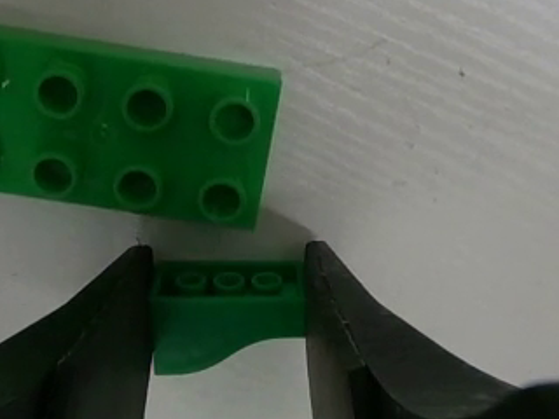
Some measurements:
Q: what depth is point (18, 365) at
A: 8.3 cm
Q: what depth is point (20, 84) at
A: 12.3 cm
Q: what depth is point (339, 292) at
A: 11.2 cm
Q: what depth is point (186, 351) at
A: 14.3 cm
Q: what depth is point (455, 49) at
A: 13.4 cm
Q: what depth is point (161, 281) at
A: 14.4 cm
